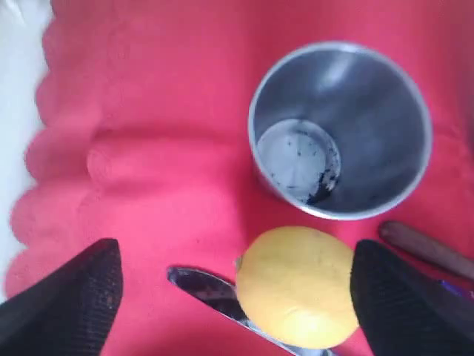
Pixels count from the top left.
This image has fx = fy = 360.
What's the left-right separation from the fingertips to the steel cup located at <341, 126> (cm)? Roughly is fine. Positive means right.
+6

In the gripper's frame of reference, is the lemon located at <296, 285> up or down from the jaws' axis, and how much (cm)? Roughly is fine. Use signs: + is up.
-4

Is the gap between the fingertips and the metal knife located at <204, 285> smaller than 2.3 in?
No.

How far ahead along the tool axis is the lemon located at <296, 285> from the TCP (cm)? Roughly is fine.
3

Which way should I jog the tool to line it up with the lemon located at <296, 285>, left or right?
right

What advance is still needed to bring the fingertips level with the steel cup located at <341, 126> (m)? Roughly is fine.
0.11

